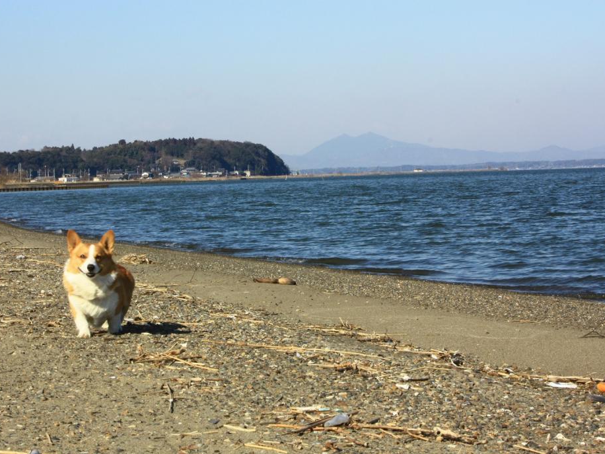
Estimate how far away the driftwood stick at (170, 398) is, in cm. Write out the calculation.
Edge pixels: (168, 384), (172, 413)
Physical size ≈ 23.1 cm
Size in the image = √((172 - 168)² + (413 - 384)²) = 29 px
Focal length ≈ 670 px
Depth = focal length · physical size / size in the image = 670 · 23.1 / 29 = 533.7 cm
